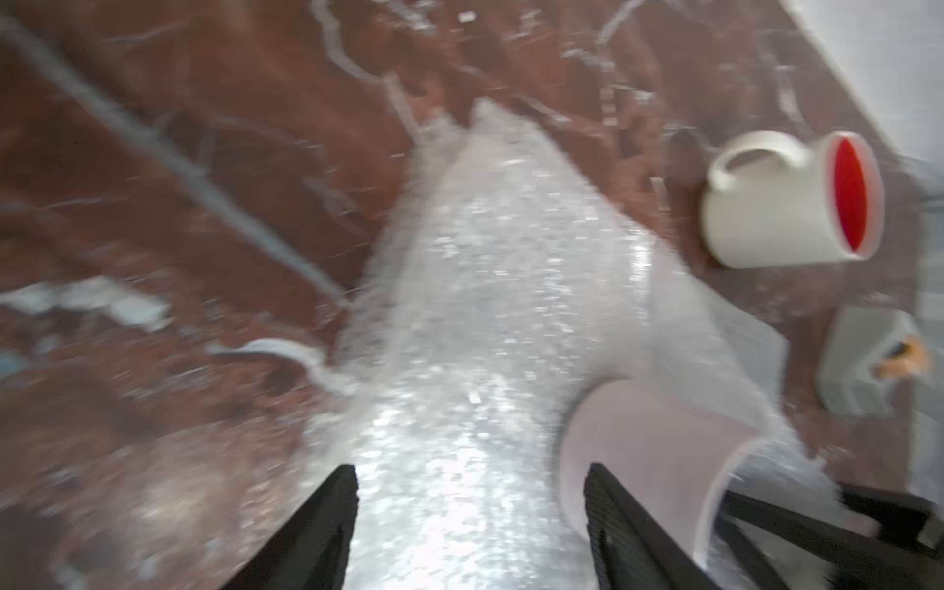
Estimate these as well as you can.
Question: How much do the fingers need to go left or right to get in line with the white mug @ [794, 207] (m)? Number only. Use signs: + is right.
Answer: 0.225

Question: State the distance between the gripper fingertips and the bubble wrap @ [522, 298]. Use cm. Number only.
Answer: 12.9

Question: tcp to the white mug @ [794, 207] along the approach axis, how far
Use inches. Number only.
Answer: 6.5

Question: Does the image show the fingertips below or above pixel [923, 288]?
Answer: below

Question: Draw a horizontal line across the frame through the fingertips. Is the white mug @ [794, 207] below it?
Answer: no

